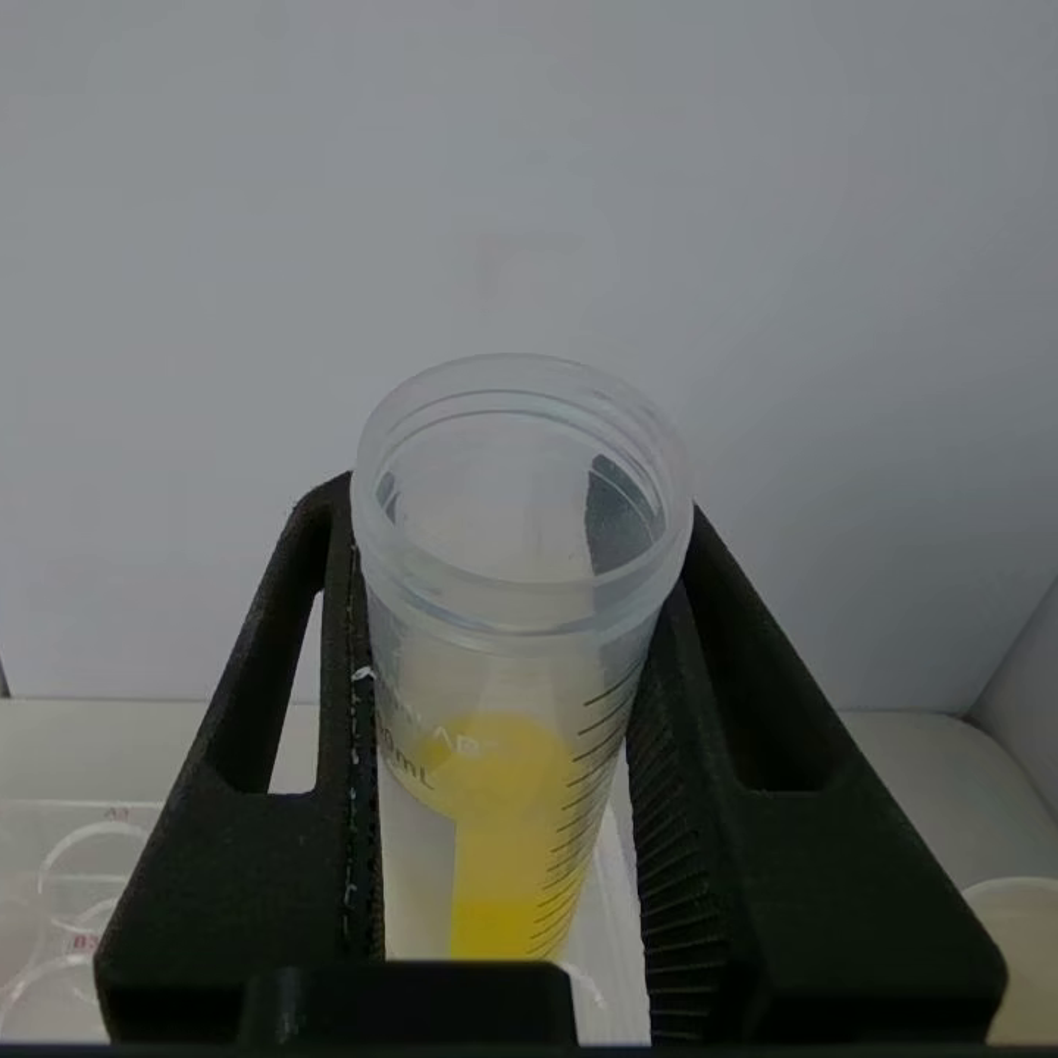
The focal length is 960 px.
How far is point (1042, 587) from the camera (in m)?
0.363
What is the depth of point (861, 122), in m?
0.253
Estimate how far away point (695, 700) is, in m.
0.089
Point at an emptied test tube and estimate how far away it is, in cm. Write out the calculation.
Pixel: (479, 703)
Opposite edges: (372, 657), (644, 657)
Size in the image = 644 - 372 = 272 px
Actual size ≈ 2.9 cm
Distance from the camera = focal length * actual size / size in the image = 960 * 2.9 / 272 = 10.2 cm
